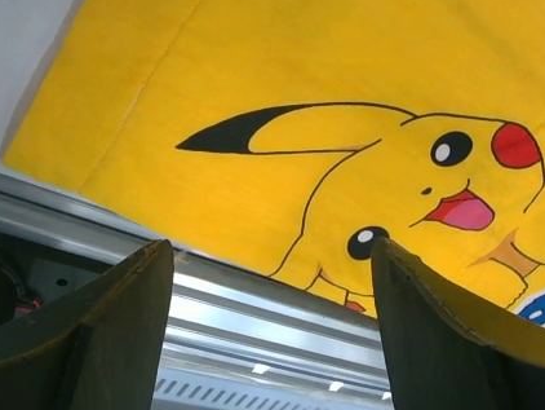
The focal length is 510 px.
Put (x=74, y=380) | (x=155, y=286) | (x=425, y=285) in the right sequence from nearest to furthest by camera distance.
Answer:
1. (x=74, y=380)
2. (x=425, y=285)
3. (x=155, y=286)

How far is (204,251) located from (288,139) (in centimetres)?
9.3

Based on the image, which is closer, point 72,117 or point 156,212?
point 72,117

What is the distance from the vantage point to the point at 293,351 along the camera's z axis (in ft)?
1.33

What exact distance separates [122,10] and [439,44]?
160 millimetres

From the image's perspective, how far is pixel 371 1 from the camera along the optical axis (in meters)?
0.24

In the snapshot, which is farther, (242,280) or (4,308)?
(242,280)

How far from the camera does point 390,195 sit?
0.32m

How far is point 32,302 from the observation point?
30.6 cm

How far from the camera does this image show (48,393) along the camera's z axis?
70 millimetres

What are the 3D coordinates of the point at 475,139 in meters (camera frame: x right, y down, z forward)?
(0.124, -0.040, 0.306)

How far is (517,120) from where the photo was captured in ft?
0.99

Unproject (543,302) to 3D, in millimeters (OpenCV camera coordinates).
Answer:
(232, 83, 435)

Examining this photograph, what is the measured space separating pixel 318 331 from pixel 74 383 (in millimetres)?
334

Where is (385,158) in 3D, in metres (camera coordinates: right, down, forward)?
(0.067, -0.028, 0.301)

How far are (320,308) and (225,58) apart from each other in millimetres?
211

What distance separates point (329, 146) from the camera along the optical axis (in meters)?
0.29

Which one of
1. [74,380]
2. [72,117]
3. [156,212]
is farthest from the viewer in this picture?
[156,212]

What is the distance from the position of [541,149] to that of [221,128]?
0.21m

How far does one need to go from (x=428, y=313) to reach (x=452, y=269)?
12.09 inches

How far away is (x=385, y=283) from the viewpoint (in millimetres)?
132

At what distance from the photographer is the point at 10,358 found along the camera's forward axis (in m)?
0.06

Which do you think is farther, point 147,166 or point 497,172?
point 497,172
